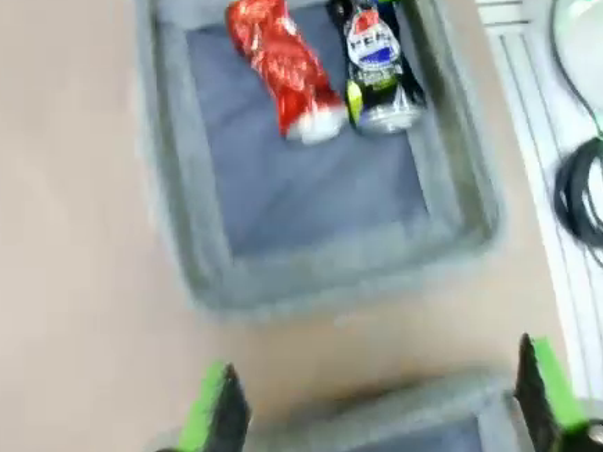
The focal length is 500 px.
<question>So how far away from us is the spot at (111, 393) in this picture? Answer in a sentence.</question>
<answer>The picture puts the spot at (111, 393) at a depth of 38.1 cm.</answer>
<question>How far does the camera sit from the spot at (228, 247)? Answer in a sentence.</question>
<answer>Judging by eye, the spot at (228, 247) is 38.7 cm from the camera.</answer>
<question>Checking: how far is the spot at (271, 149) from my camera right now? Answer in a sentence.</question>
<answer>The depth of the spot at (271, 149) is 39.7 cm.</answer>
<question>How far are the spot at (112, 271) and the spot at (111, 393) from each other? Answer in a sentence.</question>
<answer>A straight line from the spot at (112, 271) to the spot at (111, 393) would be 10.0 cm long.</answer>
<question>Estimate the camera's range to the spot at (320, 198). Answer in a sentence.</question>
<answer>The camera is separated from the spot at (320, 198) by 39.5 cm.</answer>
